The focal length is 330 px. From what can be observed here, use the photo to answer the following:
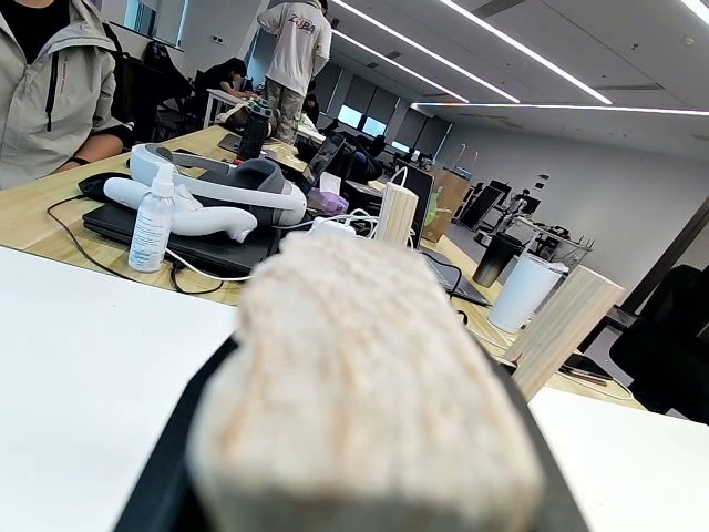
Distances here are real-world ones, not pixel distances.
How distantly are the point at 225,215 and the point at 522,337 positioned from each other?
42.3 centimetres

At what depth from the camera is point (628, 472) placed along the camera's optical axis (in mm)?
454

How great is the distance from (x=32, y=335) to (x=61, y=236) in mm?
195

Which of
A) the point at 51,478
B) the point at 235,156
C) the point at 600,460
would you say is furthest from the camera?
the point at 235,156

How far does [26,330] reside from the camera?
277 millimetres

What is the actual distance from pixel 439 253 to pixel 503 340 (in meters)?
0.551

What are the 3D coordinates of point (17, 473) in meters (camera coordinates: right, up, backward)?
(-0.197, -0.117, -0.193)

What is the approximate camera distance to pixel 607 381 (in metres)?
0.737

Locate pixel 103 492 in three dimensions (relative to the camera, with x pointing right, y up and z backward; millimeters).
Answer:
(-152, -133, -204)

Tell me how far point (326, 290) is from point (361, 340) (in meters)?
0.015

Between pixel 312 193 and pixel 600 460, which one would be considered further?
pixel 312 193

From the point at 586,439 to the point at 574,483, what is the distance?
126 millimetres

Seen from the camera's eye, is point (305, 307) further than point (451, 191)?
No

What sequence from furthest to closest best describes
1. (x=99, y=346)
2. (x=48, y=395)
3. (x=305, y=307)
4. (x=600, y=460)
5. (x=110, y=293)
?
(x=600, y=460)
(x=110, y=293)
(x=99, y=346)
(x=48, y=395)
(x=305, y=307)

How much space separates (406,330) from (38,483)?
0.838ft

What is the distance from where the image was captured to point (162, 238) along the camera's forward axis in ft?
1.354

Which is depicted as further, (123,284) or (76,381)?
(123,284)

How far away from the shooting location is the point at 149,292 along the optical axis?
0.384m

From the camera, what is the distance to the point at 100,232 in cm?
43.6

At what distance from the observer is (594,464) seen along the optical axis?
43.9 centimetres

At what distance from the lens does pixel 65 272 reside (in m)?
0.356

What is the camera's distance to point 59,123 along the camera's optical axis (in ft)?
2.470

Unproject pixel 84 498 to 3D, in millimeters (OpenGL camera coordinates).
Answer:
(-159, -133, -198)
